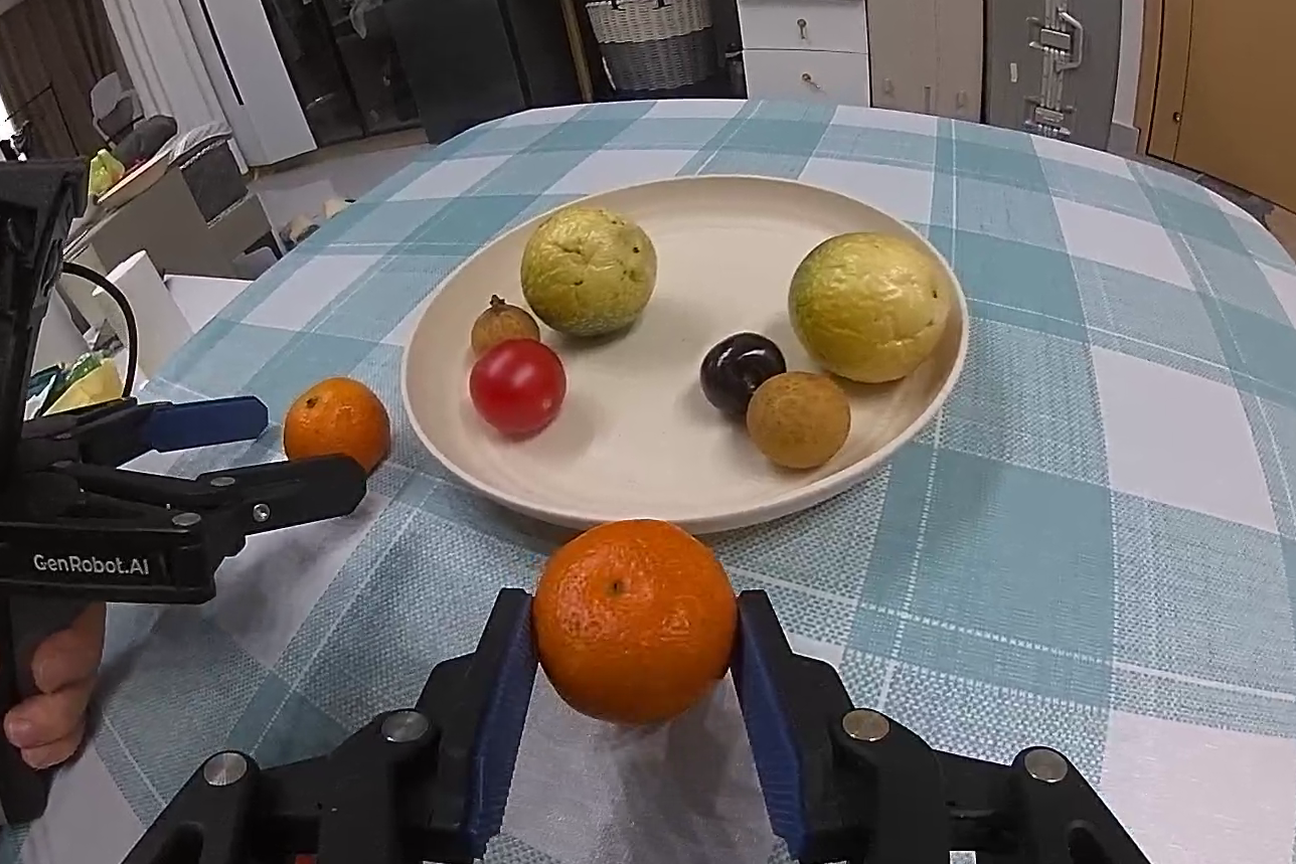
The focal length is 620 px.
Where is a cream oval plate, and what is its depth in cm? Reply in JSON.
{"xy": [684, 489], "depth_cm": 19.0}
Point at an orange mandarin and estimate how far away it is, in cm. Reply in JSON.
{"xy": [636, 620], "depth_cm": 10.3}
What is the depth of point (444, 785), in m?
0.068
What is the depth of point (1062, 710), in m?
0.122
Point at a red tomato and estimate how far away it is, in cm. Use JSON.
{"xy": [518, 385], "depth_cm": 20.2}
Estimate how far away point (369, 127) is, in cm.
234.7
